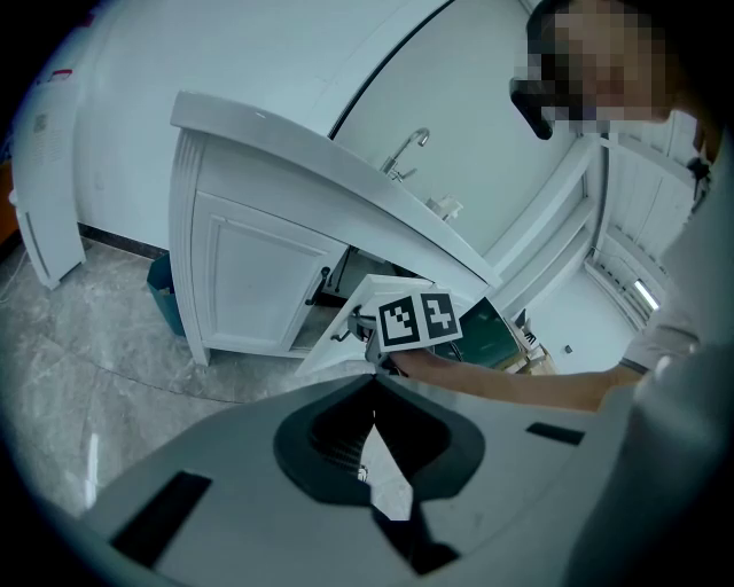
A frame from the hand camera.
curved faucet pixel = (391, 164)
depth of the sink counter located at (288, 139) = 16.2 cm
